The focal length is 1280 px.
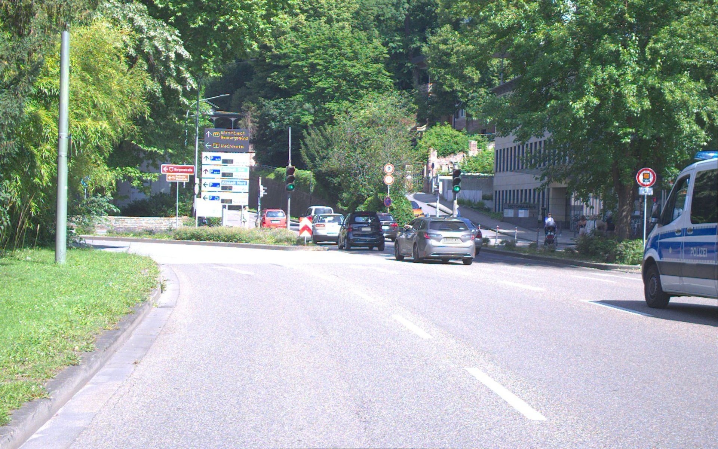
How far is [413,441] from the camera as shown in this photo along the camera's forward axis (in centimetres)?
833

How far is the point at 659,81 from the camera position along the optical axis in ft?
123

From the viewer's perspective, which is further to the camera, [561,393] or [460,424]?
[561,393]

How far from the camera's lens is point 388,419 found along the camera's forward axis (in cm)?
928

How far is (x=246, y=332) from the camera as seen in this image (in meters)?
15.6

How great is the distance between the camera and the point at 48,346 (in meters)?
11.9

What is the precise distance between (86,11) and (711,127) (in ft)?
73.6

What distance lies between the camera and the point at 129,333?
46.3ft

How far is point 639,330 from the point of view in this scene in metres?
16.0

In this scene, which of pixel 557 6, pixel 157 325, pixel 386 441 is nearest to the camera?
pixel 386 441

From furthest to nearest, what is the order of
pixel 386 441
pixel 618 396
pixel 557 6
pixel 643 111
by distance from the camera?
pixel 557 6 → pixel 643 111 → pixel 618 396 → pixel 386 441

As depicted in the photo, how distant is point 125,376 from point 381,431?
360 centimetres

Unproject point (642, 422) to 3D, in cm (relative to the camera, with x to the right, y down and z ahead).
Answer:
(203, 142, 909)

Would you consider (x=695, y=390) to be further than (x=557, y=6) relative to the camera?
No

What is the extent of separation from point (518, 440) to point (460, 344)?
6.02 meters

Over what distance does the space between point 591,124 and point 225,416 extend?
32513mm

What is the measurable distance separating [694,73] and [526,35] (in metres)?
6.57

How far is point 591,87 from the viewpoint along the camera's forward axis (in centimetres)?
4002

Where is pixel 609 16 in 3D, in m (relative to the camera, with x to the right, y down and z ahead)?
(7.63, -6.09, 38.71)

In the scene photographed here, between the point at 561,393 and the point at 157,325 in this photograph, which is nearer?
the point at 561,393

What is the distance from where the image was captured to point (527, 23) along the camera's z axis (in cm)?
4192

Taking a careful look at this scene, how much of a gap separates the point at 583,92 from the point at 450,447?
3223cm

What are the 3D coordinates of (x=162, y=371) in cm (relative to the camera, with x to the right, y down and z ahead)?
(-180, 139, 1183)
